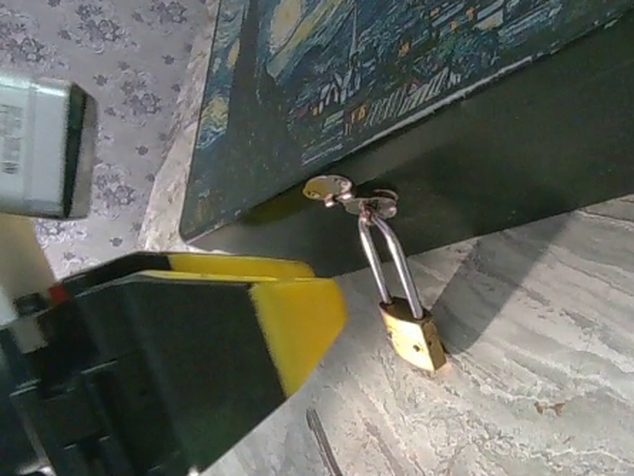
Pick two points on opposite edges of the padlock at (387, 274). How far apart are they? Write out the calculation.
Physical span ≈ 7.4 cm
Edge pixels: (361, 213), (430, 371)
Span in the image = sqrt((430 - 361)^2 + (371 - 213)^2) = 172 px
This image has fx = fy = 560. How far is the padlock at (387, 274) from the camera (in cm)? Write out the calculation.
Depth = focal length * physical span / span in the image = 560 * 7.4 / 172 = 24.1 cm
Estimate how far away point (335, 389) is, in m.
0.30
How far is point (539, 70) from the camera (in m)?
0.13
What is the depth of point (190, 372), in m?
0.15
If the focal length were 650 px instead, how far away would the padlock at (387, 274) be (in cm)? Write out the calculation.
Depth = focal length * physical span / span in the image = 650 * 7.4 / 172 = 28.0 cm
